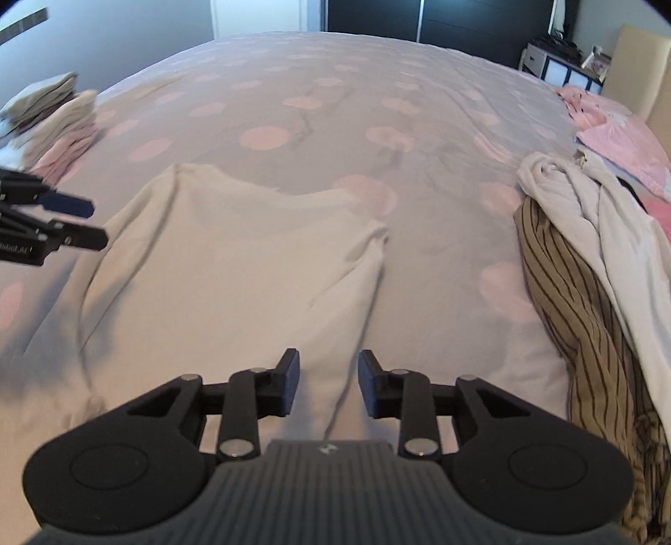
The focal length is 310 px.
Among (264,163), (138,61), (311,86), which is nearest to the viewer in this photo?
(264,163)

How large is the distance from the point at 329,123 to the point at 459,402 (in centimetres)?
43.0

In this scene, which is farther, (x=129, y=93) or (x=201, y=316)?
(x=129, y=93)

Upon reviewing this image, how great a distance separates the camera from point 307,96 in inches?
19.44

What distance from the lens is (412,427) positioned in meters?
0.064

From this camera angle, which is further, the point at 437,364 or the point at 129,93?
the point at 129,93

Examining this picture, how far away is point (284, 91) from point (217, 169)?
0.290 meters

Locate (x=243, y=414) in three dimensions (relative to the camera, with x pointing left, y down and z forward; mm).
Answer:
(22, 32, 69)

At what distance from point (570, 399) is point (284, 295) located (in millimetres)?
229

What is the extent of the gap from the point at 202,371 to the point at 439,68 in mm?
861

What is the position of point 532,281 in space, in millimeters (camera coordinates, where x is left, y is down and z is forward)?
(-164, -1, 219)

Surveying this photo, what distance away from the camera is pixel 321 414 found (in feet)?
0.567

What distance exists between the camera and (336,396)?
175 mm

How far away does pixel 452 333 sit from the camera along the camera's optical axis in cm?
21.2

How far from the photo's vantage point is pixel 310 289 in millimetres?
234

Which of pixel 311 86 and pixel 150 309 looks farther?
pixel 311 86

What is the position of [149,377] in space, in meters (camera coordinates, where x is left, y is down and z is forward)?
(0.132, 0.069, 0.192)

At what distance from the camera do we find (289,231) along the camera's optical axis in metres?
0.275

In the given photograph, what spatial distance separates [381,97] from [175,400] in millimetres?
564

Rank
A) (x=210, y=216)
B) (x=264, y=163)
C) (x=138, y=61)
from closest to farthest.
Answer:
(x=210, y=216)
(x=264, y=163)
(x=138, y=61)

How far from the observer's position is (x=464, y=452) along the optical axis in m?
0.052

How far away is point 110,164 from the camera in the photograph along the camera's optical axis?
39.4 cm

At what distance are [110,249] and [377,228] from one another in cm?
26.8
